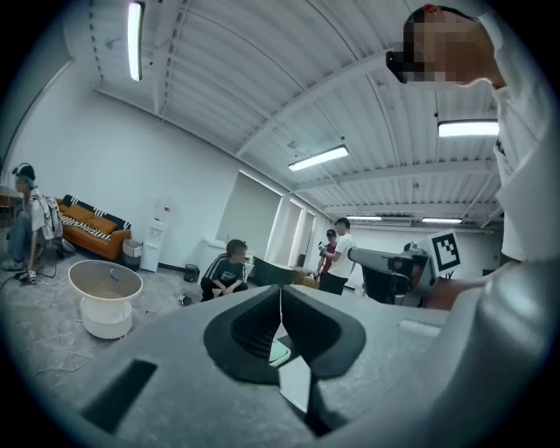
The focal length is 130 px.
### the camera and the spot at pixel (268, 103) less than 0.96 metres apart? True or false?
False

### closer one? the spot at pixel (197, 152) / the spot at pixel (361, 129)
spot at pixel (361, 129)

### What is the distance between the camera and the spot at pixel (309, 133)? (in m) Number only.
1.94

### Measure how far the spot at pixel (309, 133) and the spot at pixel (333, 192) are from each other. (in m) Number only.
2.14

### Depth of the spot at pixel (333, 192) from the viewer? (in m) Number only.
3.68

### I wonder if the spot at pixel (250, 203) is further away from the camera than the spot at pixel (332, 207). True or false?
False

